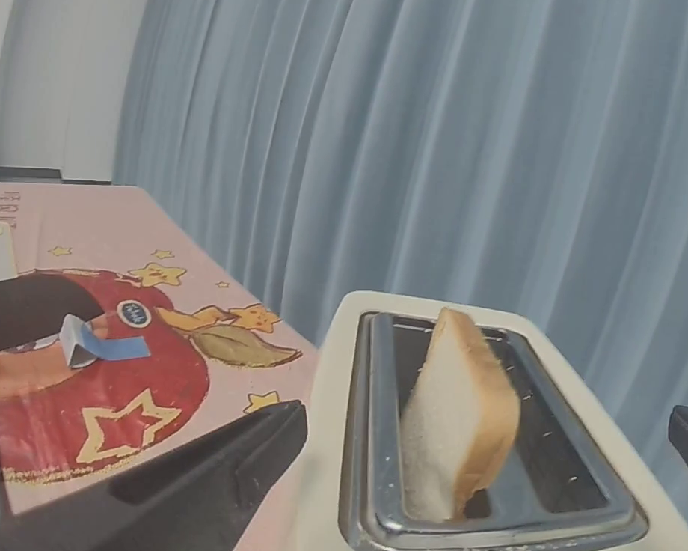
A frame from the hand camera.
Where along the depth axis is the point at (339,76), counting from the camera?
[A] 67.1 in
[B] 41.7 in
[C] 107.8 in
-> B
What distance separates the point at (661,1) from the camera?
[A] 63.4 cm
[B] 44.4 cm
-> B
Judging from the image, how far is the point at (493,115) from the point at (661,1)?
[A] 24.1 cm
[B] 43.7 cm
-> B
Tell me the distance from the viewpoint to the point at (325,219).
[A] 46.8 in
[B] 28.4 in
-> A
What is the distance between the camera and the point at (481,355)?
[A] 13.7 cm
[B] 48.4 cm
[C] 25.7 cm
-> A
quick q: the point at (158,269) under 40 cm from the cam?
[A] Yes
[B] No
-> B
